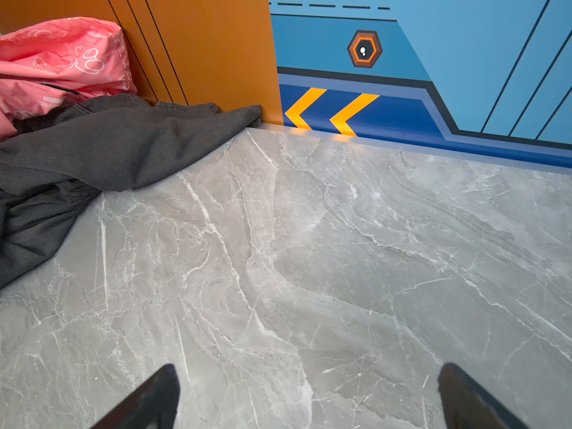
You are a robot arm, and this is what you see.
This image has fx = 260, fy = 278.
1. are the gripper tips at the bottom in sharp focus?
no, they're blurry
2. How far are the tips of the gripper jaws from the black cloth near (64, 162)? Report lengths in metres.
0.386
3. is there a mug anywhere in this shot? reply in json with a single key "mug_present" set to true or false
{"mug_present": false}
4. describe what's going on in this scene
a grey marble-patterned surface fills most of the view, with a dark cloth and a pink printed item bunched up at the upper left. behind it are orange and blue panels with yellow chevrons and a small hexagon design. two dark, blurry gripper tips poke in at the bottom edge.
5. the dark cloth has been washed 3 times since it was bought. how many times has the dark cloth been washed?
3 times
